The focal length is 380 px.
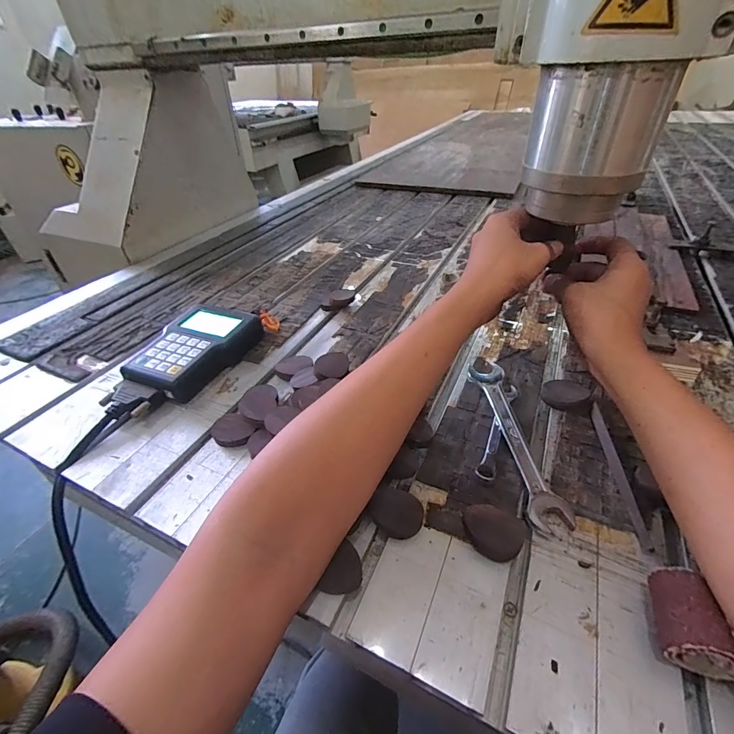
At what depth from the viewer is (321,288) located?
61.5 centimetres

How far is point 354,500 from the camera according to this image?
0.26 metres

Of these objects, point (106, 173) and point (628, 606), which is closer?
point (628, 606)

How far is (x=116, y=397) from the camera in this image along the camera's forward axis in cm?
40.3

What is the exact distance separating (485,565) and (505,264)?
0.768 ft

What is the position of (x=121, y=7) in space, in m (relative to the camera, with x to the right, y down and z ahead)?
(-0.404, -0.591, 0.618)

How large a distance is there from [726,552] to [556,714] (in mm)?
132

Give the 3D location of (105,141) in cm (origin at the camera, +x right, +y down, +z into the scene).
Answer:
(-51.4, -44.3, 73.8)

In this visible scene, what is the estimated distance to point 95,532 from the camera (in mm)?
379

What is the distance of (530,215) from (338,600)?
36.5 cm

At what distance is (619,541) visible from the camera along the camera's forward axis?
0.28 meters

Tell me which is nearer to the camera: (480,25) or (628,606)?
(628,606)

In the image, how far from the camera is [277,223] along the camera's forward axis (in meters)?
0.89

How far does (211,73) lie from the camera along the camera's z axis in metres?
1.18

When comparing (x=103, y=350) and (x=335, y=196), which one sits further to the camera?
(x=335, y=196)

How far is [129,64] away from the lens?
2.223ft

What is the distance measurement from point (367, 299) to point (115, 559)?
45.1 cm

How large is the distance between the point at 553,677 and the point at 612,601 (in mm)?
67

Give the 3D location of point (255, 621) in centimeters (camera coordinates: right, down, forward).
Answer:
(-6.2, 14.2, 20.9)

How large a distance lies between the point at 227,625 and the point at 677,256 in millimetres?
821

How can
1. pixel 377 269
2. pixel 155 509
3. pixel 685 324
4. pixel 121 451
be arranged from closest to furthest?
pixel 155 509 → pixel 121 451 → pixel 685 324 → pixel 377 269

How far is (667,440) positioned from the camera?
258mm

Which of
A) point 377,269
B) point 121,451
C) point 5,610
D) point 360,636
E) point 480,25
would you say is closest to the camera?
point 360,636
